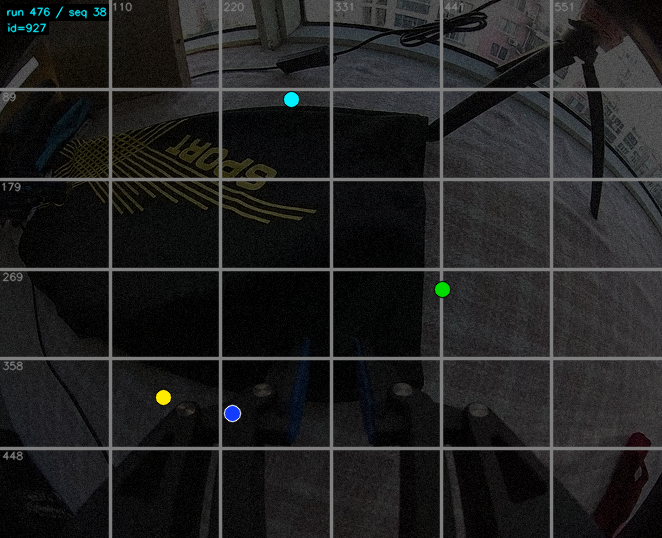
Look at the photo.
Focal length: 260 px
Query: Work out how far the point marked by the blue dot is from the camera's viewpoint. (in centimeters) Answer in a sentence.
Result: The camera is separated from the point marked by the blue dot by 6.5 cm.
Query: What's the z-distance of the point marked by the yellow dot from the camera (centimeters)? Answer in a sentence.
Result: The distance from the camera to the point marked by the yellow dot comes out to 12.2 cm.
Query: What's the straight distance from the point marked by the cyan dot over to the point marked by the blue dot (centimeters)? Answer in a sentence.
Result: From the point marked by the cyan dot to the point marked by the blue dot it is 24.9 cm.
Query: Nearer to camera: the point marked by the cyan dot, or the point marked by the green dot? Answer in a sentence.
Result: Of the point marked by the green dot and the point marked by the cyan dot, the one nearer the lens is the point marked by the green dot.
